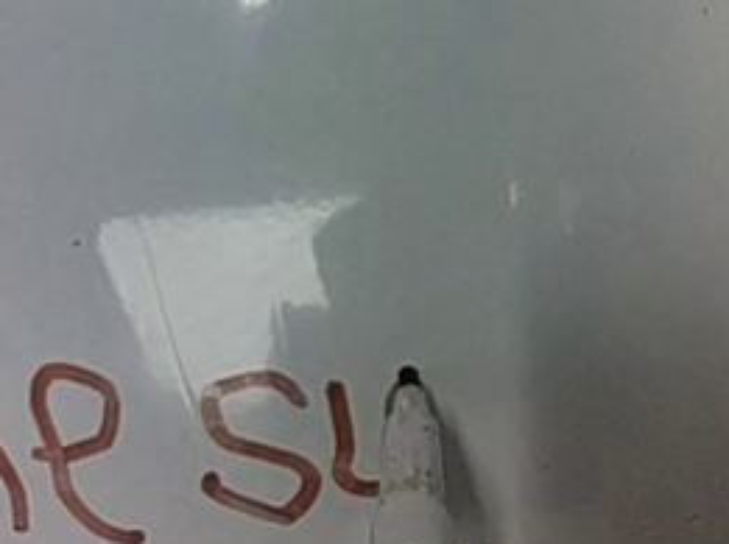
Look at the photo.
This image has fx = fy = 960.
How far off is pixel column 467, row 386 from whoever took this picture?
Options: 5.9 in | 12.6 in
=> 5.9 in
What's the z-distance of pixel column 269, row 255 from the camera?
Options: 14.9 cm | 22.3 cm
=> 14.9 cm
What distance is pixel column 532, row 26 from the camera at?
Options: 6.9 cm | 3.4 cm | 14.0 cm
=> 14.0 cm
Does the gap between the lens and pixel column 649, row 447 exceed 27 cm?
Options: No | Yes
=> No
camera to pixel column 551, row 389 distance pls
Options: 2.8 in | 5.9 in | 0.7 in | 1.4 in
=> 5.9 in
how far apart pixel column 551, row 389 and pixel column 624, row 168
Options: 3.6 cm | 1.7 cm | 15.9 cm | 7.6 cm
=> 3.6 cm
